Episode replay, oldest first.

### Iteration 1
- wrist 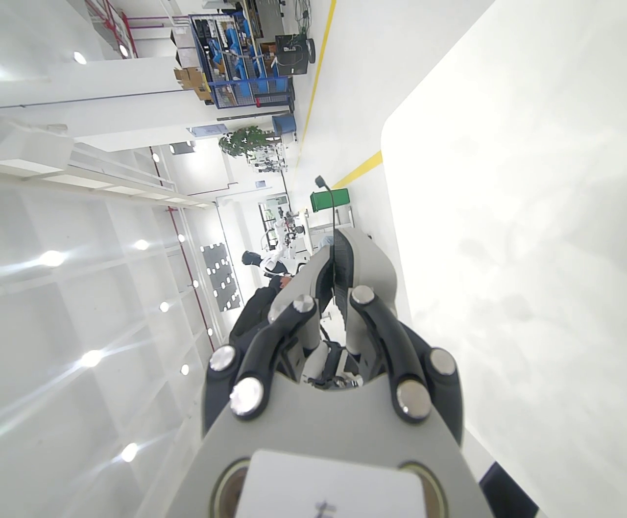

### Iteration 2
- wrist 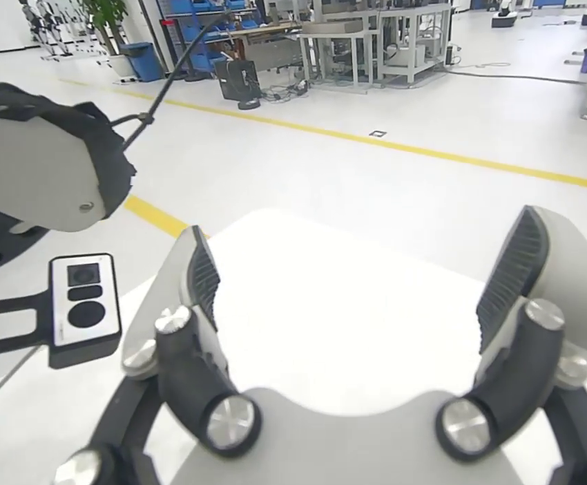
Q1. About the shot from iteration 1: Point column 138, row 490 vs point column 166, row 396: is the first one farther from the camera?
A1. No.

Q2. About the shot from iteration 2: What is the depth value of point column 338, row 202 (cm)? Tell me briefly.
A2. 178 centimeters.

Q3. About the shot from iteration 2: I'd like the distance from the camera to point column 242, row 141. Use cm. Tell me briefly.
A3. I'd say 268 centimeters.

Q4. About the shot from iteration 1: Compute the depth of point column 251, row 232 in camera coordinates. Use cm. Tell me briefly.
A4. I'd estimate 737 centimeters.

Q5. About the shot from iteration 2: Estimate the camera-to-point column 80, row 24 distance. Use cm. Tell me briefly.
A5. It's about 558 centimeters away.

